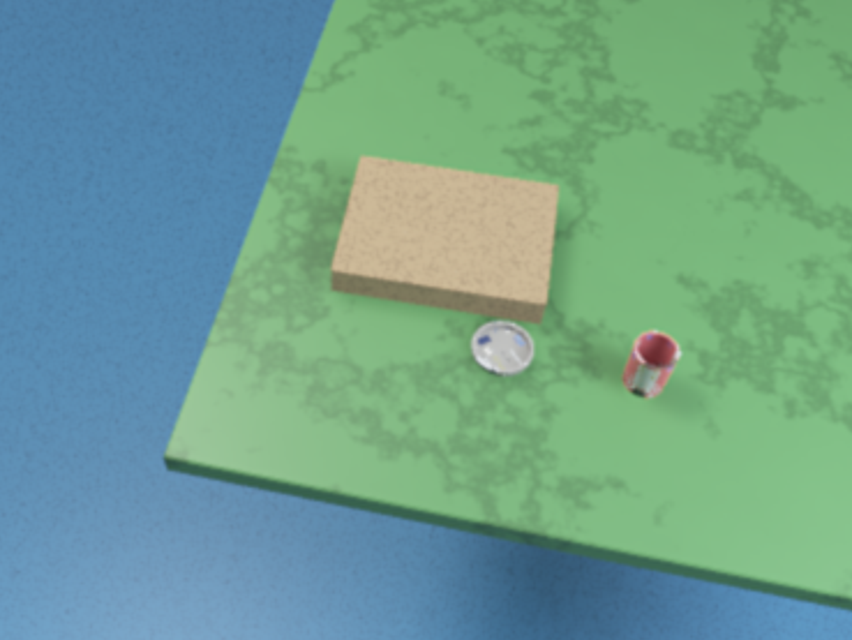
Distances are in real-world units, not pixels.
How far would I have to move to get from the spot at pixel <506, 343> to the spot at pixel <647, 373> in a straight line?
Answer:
Roughly 0.149 m.
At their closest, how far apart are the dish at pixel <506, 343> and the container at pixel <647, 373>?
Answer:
Roughly 0.094 m.
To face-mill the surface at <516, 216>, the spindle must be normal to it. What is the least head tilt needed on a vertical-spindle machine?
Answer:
Roughly 0 degrees.
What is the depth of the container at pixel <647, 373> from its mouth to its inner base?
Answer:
Roughly 0.047 m.
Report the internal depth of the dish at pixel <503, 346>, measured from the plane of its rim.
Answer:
Roughly 0.008 m.
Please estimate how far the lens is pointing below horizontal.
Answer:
Roughly 53 degrees.
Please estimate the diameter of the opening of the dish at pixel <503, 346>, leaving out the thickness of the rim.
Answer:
Roughly 0.058 m.
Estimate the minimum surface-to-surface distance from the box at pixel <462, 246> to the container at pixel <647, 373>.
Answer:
Roughly 0.099 m.
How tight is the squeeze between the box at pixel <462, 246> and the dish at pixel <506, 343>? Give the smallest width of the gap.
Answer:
Roughly 0.012 m.
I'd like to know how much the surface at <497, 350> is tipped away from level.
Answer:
Roughly 1 degree.
